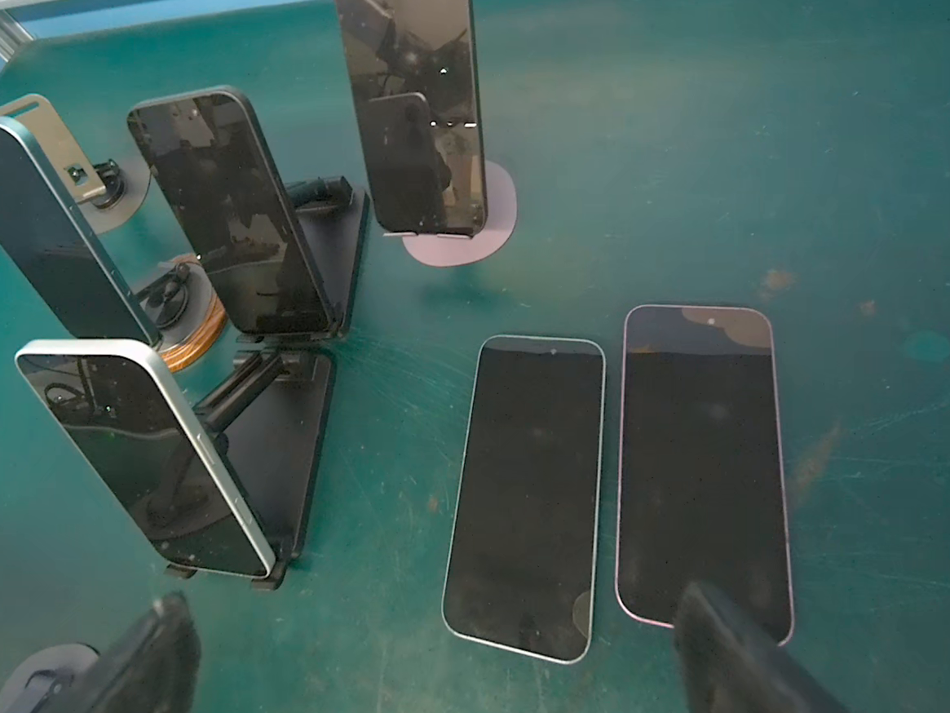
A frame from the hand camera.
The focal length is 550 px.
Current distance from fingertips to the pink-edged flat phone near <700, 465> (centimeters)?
22.2
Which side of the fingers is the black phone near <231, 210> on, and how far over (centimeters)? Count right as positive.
-10.3
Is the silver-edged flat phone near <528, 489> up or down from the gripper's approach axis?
down
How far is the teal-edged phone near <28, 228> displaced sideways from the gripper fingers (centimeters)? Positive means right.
-21.9
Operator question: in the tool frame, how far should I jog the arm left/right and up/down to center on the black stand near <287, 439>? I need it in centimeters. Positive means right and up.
-8.1, -13.1
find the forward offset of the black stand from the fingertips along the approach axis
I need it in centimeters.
20.5
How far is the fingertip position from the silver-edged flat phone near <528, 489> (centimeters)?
20.3
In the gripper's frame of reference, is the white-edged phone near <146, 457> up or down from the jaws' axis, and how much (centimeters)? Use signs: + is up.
-8.0
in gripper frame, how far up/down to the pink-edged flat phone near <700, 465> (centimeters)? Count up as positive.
-9.8
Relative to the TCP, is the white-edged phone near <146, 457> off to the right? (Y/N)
N
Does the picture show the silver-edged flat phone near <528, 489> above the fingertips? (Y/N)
Y
